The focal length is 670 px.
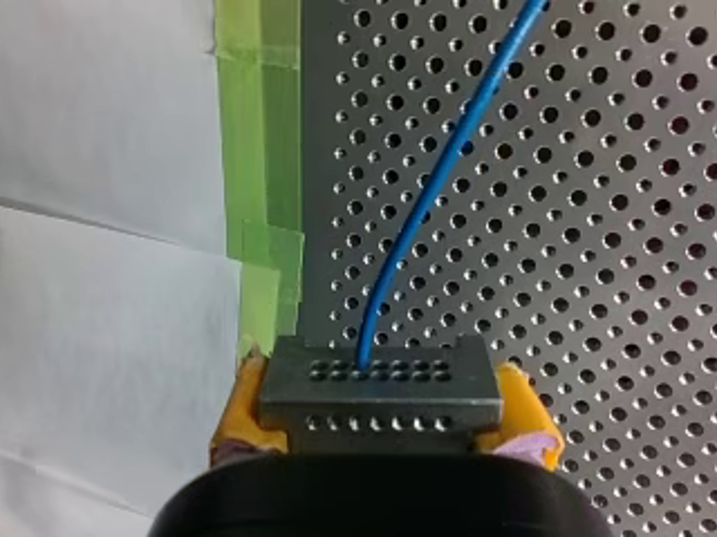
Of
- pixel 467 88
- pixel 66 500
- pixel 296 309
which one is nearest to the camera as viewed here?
pixel 467 88

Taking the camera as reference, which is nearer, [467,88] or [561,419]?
[467,88]

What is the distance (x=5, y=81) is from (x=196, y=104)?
0.142m

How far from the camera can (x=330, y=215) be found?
0.394m

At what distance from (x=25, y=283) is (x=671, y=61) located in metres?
0.442

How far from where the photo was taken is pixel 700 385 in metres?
0.358

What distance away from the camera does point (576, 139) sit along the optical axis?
339 millimetres

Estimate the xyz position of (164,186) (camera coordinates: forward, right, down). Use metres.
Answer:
(0.426, -0.121, -0.051)

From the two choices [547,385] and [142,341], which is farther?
[142,341]

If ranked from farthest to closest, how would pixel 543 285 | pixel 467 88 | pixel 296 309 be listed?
pixel 296 309 > pixel 543 285 > pixel 467 88

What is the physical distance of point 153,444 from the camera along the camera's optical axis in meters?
0.512

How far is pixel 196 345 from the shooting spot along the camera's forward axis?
1.514 feet

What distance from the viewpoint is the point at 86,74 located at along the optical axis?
0.420 m

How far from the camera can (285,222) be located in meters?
0.405

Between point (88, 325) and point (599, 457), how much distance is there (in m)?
0.358

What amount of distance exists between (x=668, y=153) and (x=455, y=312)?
138 millimetres

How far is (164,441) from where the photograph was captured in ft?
1.657

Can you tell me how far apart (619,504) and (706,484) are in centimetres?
5.0

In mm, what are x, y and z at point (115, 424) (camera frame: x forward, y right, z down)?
(521, -187, 120)

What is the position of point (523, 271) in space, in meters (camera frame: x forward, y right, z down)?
(0.370, 0.091, 0.002)

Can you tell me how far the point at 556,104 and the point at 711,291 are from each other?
124 mm

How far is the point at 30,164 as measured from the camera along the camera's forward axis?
46.0 cm
